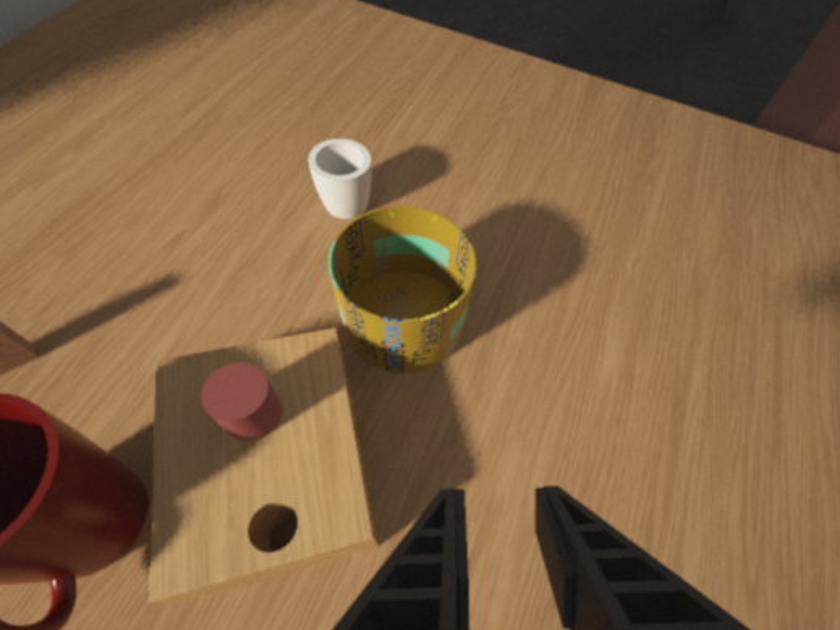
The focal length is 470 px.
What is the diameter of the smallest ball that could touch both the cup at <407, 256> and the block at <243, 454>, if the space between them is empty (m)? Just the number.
0.008
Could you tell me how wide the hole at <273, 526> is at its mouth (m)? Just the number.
0.025
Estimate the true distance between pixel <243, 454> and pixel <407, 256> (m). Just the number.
0.182
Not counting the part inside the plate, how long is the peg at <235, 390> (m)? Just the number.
0.033
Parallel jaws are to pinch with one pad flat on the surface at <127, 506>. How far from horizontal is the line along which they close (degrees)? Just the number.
5
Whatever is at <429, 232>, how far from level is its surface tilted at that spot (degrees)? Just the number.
89
